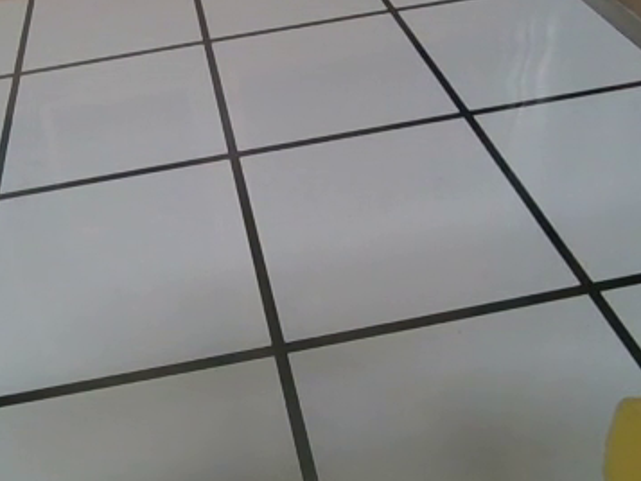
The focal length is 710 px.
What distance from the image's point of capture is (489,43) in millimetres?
345

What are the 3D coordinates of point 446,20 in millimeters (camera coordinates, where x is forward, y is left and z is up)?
(363, -64, 113)

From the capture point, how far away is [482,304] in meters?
0.23

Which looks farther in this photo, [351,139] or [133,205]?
[351,139]

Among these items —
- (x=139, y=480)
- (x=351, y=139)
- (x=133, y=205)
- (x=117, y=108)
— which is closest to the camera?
(x=139, y=480)

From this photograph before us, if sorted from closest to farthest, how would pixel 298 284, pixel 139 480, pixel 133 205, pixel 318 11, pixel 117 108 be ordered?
pixel 139 480, pixel 298 284, pixel 133 205, pixel 117 108, pixel 318 11

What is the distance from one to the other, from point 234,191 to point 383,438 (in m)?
0.12

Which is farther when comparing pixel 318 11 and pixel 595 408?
pixel 318 11

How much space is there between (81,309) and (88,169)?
7.7 centimetres

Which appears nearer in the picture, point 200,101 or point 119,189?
point 119,189

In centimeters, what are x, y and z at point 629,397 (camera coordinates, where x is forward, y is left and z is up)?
(20.7, -8.4, -4.2)

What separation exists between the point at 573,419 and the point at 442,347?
39 millimetres

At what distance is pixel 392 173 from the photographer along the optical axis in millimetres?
279

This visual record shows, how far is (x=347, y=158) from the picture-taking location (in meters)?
0.29

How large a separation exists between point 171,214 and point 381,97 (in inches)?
4.38

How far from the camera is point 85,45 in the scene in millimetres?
363

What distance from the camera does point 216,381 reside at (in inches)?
8.36

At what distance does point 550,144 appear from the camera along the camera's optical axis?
28.8 cm

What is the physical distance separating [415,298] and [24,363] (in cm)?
12.6

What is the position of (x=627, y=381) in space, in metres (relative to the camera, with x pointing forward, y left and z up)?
(0.210, -0.084, -0.039)

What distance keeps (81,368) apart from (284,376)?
0.206ft

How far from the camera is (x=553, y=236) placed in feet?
0.82

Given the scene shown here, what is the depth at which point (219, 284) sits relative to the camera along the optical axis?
0.787ft
